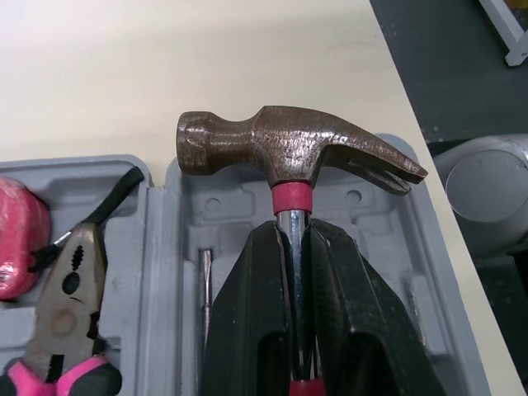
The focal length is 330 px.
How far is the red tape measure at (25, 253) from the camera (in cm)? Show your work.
Physical size ≈ 4.9 cm
Edges: (25, 186), (25, 293)
Size in the image = 293 - 186 = 107 px
Depth = focal length * physical size / size in the image = 330 * 4.9 / 107 = 15.1 cm
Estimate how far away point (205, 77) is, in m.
0.201
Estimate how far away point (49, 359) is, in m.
0.126
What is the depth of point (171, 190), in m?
0.149
